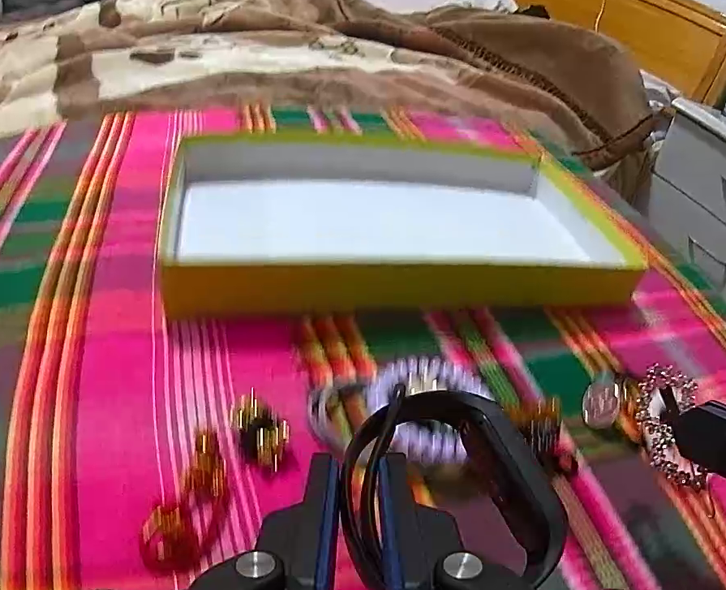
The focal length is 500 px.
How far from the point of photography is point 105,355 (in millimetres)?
198

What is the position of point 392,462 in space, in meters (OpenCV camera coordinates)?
(0.007, 0.039, 0.110)

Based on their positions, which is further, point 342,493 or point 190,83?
point 190,83

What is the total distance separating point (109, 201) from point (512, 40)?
94.4 centimetres

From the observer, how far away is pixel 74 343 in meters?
0.200

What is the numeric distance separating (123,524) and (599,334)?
0.261 m

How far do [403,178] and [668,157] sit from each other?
2.509 feet

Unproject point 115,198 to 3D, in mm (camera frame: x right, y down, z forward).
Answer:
(-163, -67, 298)

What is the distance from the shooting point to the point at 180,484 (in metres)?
0.159

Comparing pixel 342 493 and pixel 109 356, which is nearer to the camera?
pixel 342 493

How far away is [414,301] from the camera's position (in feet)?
0.830

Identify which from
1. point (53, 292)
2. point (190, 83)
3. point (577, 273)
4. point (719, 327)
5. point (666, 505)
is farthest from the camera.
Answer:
point (190, 83)

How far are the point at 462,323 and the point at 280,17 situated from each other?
1047 millimetres

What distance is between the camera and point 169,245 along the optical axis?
9.14 inches

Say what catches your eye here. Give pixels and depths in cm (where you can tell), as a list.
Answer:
- black wristband [519, 476]: 11.9 cm
- brown blanket [223, 40]
- empty yellow box [398, 286]: 24.4 cm

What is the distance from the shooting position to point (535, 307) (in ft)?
0.908

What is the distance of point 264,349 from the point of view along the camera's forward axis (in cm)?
21.8

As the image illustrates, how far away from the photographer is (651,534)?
0.556 ft
